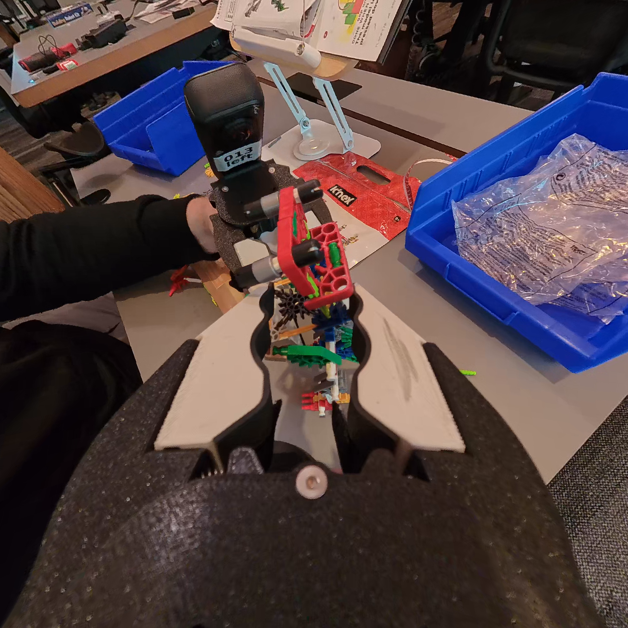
in the picture how much farther away the red packaging bag seen at (367, 193) is than point (163, 248)
Give it in centimeters. Roughly is fine.
Around 8 cm
The blue bin seen at (472, 280) nearer to the lens than the multicoloured construction-toy model seen at (316, 326)? Return a boolean.
False
What's the depth to the white stand seen at (322, 136) in centimeters? Roughly is fine.
Around 54 cm
For the log: distance between the blue bin seen at (472, 280) and the printed booklet seen at (305, 20) in centimeters? Roughly is fine.
Around 39 cm
How far is the multicoloured construction-toy model seen at (316, 326) to the red packaging bag seen at (367, 193) in centimeters? Roughly is fine.
Around 34 cm
